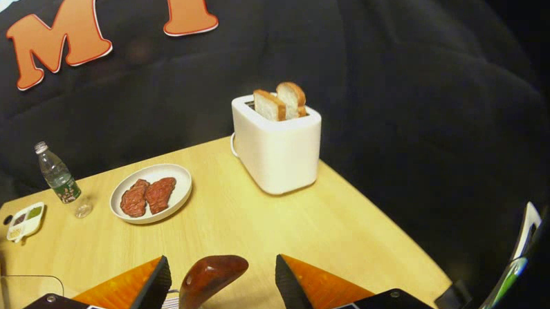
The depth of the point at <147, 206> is 39 cm.
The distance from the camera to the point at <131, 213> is 36 cm.
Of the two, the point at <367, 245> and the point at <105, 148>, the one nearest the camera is the point at <367, 245>.
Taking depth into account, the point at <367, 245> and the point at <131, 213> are 43 cm apart.
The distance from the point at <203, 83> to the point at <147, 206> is 42 cm.
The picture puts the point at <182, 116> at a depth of 62 cm.
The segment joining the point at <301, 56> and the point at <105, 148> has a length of 72 cm.
